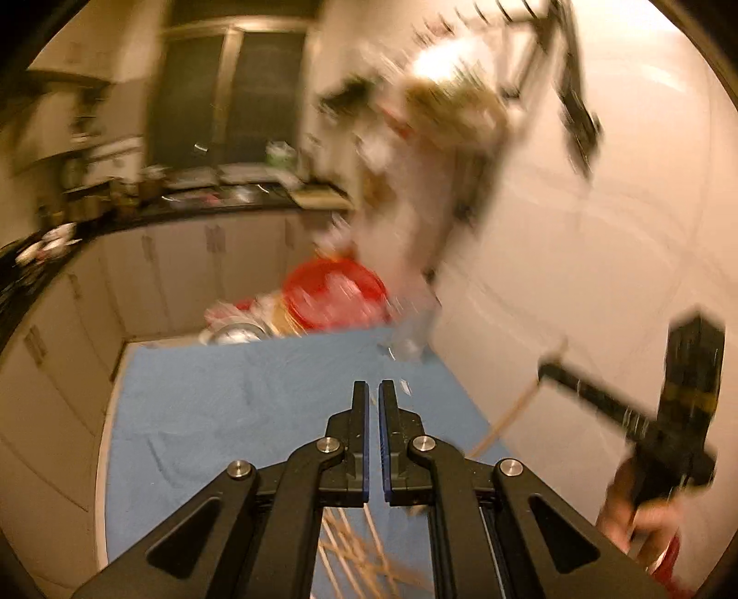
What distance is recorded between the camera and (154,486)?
0.899 ft

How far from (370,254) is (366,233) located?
0.108m

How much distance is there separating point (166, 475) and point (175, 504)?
5.2 cm

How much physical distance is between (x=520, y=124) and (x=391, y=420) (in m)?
0.642

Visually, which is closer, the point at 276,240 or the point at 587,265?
the point at 587,265

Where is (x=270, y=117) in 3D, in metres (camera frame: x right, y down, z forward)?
(-0.651, -1.333, 1.473)

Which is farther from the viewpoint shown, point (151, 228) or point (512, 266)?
point (151, 228)

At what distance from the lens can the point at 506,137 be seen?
1.571 feet

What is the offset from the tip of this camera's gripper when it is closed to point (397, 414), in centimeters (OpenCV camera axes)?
(1.0, -0.2, -4.0)

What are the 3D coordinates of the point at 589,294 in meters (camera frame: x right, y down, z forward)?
(0.382, -0.038, 0.380)

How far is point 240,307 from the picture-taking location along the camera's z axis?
0.953m

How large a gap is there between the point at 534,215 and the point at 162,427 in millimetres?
791

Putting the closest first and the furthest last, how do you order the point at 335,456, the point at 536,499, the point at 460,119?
the point at 536,499
the point at 335,456
the point at 460,119

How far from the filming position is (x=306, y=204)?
4.242ft

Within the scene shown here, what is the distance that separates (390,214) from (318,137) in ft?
3.282

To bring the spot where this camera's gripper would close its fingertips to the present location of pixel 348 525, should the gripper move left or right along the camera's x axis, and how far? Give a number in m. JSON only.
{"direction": "left", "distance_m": 0.027}

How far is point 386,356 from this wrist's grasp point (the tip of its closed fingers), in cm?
49.7

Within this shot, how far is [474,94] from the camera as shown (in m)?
0.391

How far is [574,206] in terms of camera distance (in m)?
0.376

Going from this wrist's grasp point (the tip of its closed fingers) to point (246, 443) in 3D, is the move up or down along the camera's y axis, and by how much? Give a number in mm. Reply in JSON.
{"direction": "down", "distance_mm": 168}

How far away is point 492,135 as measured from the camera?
17.69 inches

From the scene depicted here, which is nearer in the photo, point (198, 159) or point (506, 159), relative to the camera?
point (506, 159)

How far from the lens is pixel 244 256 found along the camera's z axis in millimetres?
1367

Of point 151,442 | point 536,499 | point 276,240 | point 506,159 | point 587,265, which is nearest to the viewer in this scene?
point 536,499

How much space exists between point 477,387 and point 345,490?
2.267ft

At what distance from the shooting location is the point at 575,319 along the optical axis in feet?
1.353

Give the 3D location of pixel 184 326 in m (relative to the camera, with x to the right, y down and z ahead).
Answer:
(-1.109, 0.062, 1.452)
